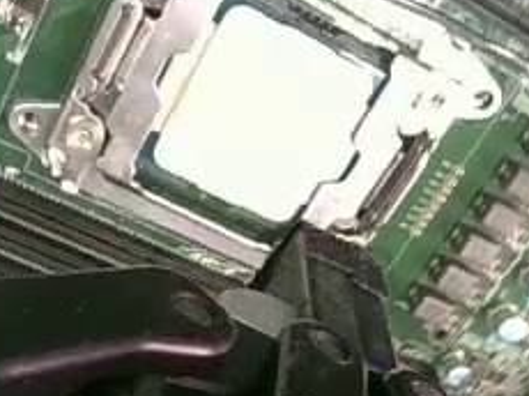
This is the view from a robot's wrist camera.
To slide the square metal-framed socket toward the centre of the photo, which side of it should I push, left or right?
left
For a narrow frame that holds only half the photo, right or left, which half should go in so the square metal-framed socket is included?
left
